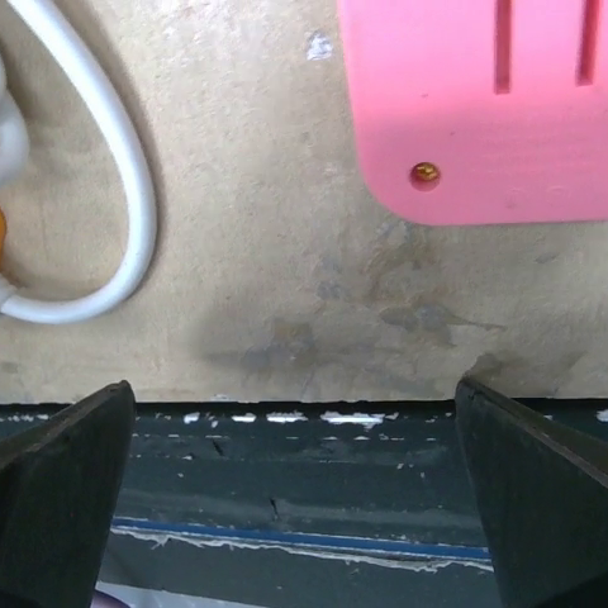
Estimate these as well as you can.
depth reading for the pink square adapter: 3.6 inches
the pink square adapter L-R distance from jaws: right: 1.7 inches
